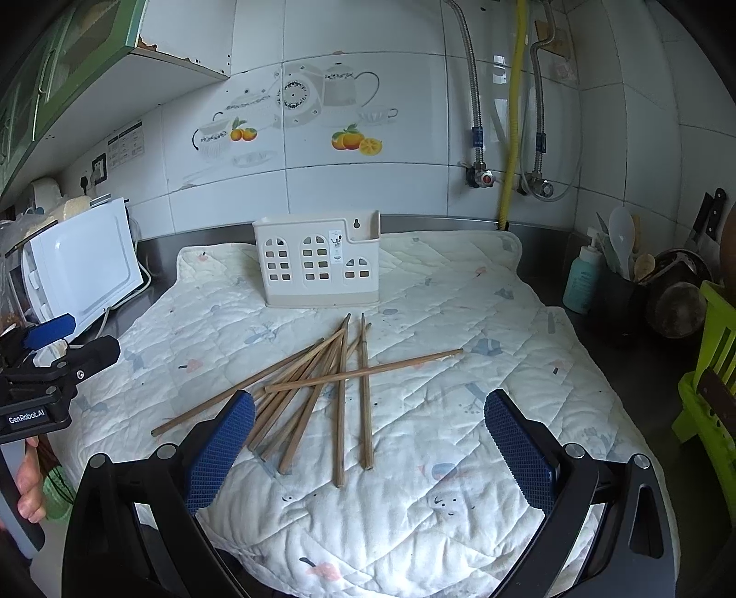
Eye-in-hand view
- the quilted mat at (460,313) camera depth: 42.4 centimetres
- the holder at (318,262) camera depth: 42.0 centimetres
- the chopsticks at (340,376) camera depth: 29.2 centimetres
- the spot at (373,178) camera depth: 52.5 centimetres
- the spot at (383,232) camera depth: 56.0 centimetres
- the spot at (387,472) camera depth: 20.7 centimetres
